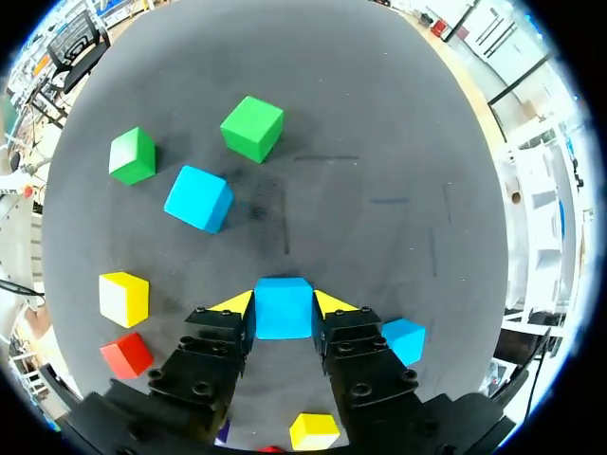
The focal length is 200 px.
Q1. distance camera the light blue cube @ (283, 308)
(Unit: centimeters) Leave out the unit.
A1. 9.1

Q2. What depth would a depth sensor at the camera report for the point at (375, 171), in centimeters? Leave out the unit.
A2. 14.6

Q3. Please tell me the depth of the point at (197, 190) as seen from the camera. (Unit: centimeters) Leave out the unit.
A3. 10.1

Q4. the point at (315, 361) further than 30 cm from cam
Yes or no?
A4. no

